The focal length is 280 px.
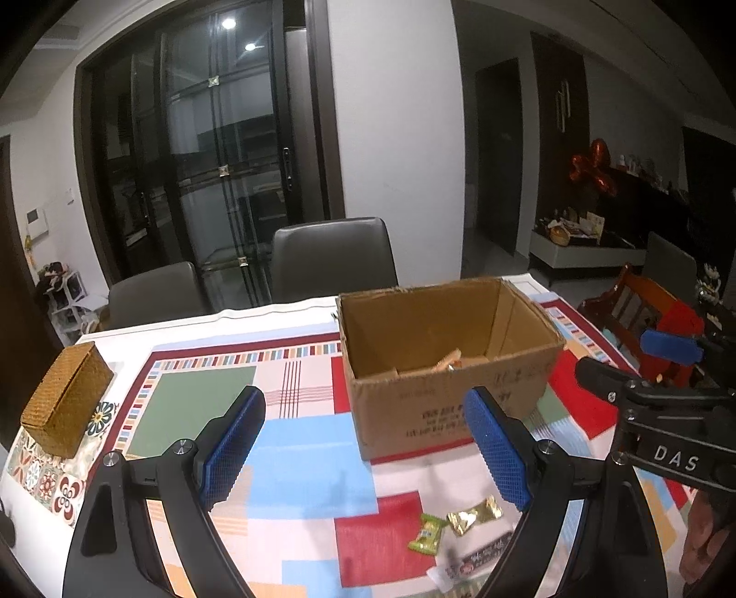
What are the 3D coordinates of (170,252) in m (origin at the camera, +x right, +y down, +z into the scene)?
(-1.152, -0.358, 1.371)

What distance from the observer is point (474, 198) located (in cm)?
322.4

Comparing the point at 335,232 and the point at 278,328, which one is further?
the point at 335,232

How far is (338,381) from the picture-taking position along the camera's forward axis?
0.433m

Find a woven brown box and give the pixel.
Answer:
[67, 398]

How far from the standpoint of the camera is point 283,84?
0.952 metres

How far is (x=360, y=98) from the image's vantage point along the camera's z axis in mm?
967

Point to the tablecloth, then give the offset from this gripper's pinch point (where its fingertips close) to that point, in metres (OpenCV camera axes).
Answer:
[203,396], offset (-0.274, 0.108, 0.280)

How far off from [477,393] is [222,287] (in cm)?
167.8

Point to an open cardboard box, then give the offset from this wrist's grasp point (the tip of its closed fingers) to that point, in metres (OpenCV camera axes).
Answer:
(449, 387), offset (0.077, 0.033, 0.113)

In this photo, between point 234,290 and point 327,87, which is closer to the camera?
point 327,87

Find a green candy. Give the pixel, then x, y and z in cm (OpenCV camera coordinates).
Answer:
[427, 532], at (6.3, 22.2, 21.7)

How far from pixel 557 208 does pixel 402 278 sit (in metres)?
1.836

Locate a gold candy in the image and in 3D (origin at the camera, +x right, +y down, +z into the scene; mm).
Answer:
(475, 509), at (120, 213, 234)

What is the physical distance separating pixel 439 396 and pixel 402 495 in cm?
13.1

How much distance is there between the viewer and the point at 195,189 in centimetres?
118.3

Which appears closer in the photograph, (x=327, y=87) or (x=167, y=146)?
(x=327, y=87)

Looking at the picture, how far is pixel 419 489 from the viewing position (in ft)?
0.892

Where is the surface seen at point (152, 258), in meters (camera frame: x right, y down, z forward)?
(-1.375, -0.349, 1.435)

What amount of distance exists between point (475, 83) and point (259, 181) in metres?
3.004

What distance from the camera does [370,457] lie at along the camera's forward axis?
0.994ft

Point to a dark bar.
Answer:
(483, 554)

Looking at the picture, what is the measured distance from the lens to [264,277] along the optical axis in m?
1.512
